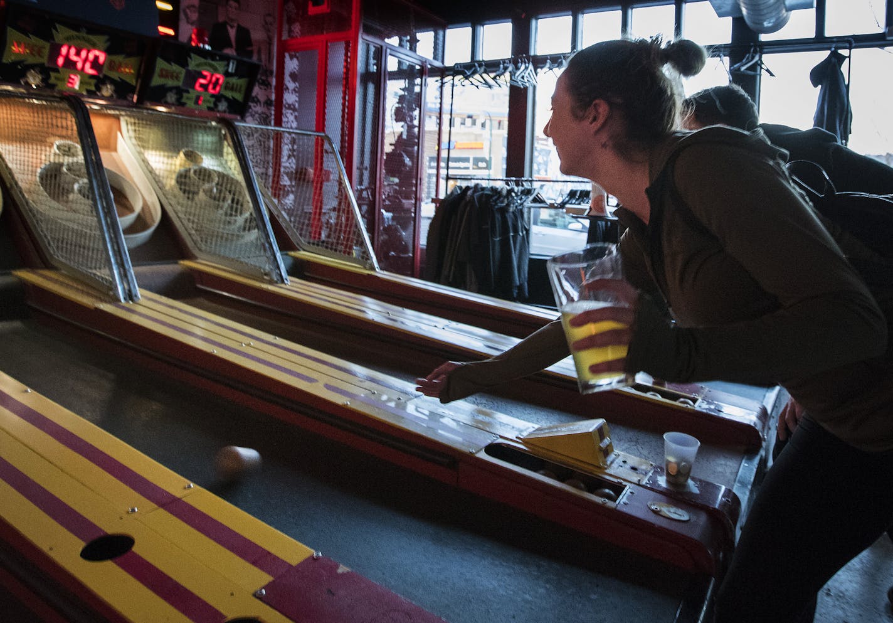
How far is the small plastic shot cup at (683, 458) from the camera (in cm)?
193.5
